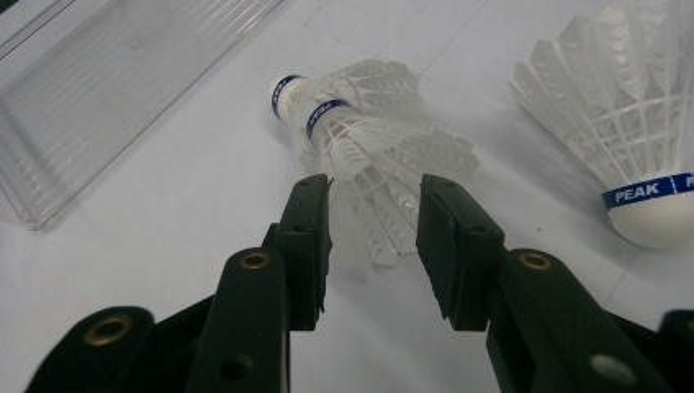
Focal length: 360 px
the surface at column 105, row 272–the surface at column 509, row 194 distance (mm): 200
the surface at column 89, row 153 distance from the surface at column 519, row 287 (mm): 252
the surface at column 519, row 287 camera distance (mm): 64
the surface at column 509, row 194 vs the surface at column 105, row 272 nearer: surface at column 509, row 194
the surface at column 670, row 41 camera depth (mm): 110
